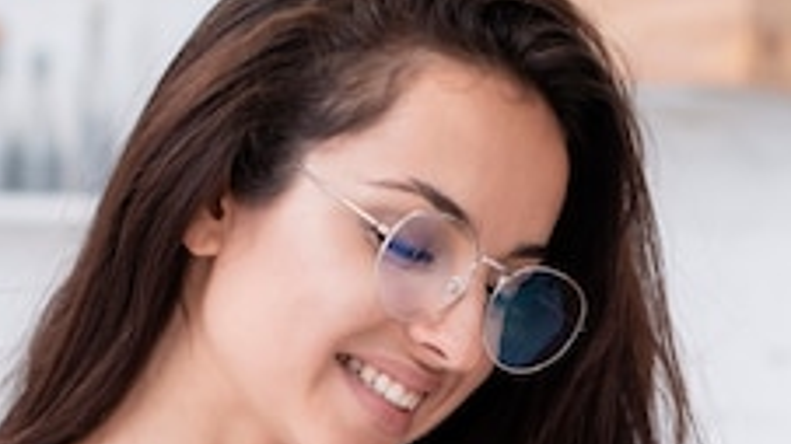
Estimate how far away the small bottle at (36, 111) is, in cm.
422.1
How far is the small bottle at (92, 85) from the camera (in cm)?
418.4
